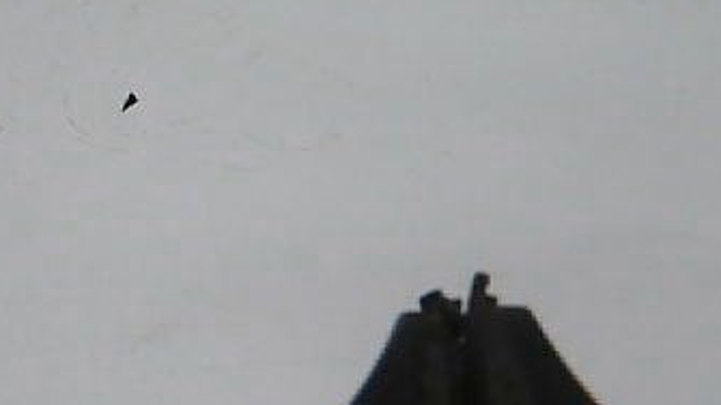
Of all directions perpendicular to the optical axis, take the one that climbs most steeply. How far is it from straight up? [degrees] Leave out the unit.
51

